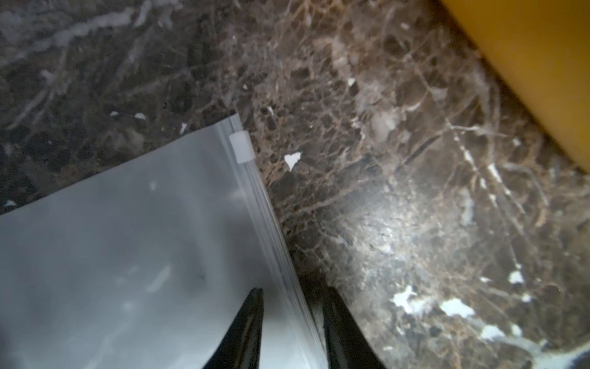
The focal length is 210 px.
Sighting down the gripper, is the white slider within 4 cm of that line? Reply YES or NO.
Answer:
NO.
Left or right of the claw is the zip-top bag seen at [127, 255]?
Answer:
left
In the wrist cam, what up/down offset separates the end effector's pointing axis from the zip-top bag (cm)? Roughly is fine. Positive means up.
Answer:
+1
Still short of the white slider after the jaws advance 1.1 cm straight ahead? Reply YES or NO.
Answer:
YES.
